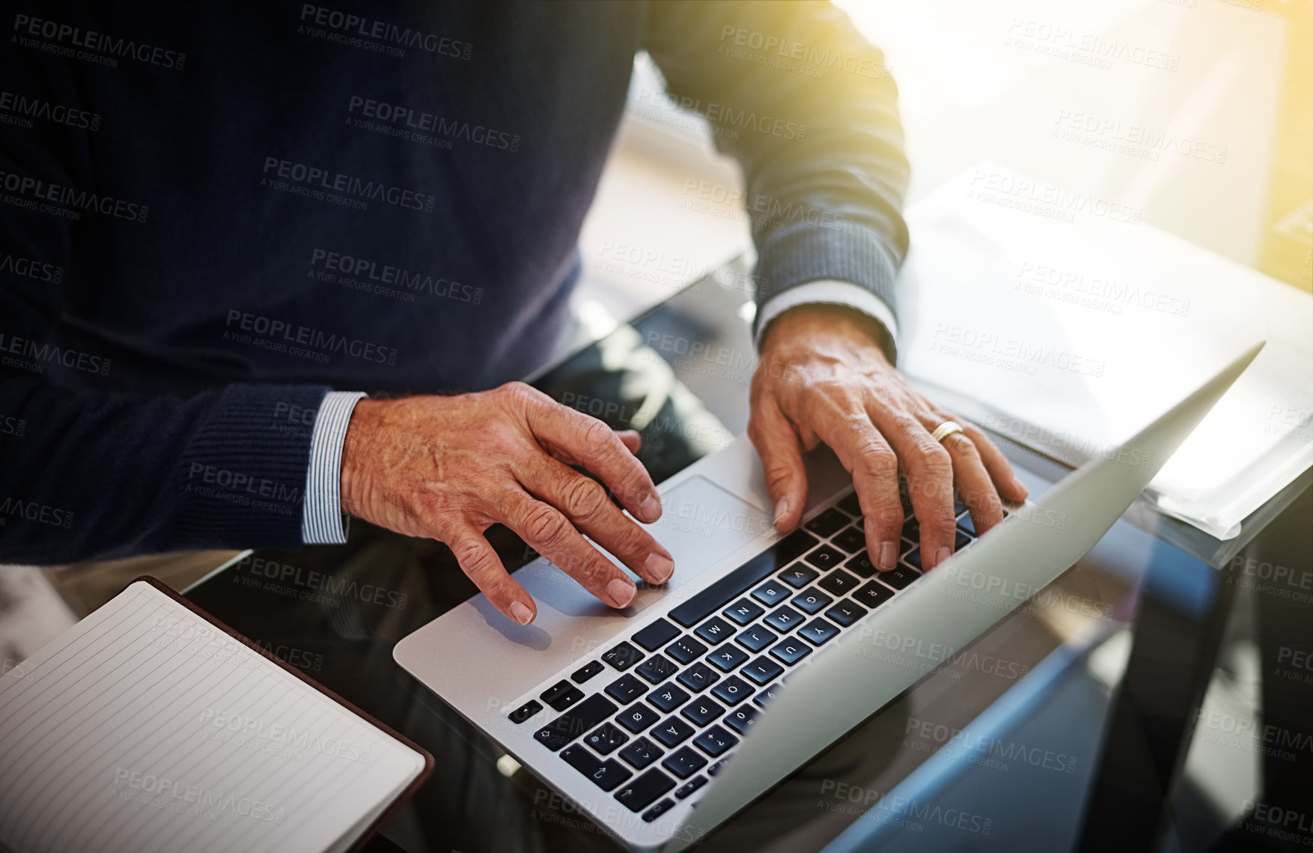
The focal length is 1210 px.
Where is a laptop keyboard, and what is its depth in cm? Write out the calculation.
Pixel: (719, 660)
Endpoints: (573, 767), (959, 502)
Apparent size = √((959 − 573)² + (767 − 502)²) = 468 px
Physical size ≈ 19.1 cm
Depth = focal length × physical size ÷ apparent size = 1210 × 19.1 ÷ 468 = 49.4 cm
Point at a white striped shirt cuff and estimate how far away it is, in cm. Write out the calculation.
Pixel: (327, 471)
Endpoints: (318, 544), (336, 391)
Apparent size = √((336 − 318)² + (544 − 391)²) = 154 px
Physical size ≈ 7.1 cm
Depth = focal length × physical size ÷ apparent size = 1210 × 7.1 ÷ 154 = 55.8 cm
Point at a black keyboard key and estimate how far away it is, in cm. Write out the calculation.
Pixel: (739, 580)
Endpoints: (675, 621), (811, 534)
Apparent size = √((811 − 675)² + (621 − 534)²) = 161 px
Physical size ≈ 7.1 cm
Depth = focal length × physical size ÷ apparent size = 1210 × 7.1 ÷ 161 = 53.4 cm
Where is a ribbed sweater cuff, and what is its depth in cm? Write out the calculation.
Pixel: (248, 468)
Endpoints: (210, 547), (288, 386)
Apparent size = √((288 − 210)² + (547 − 386)²) = 179 px
Physical size ≈ 8.1 cm
Depth = focal length × physical size ÷ apparent size = 1210 × 8.1 ÷ 179 = 54.8 cm
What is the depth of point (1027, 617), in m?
0.547
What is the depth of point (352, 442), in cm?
56.3
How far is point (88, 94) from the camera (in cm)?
59.7
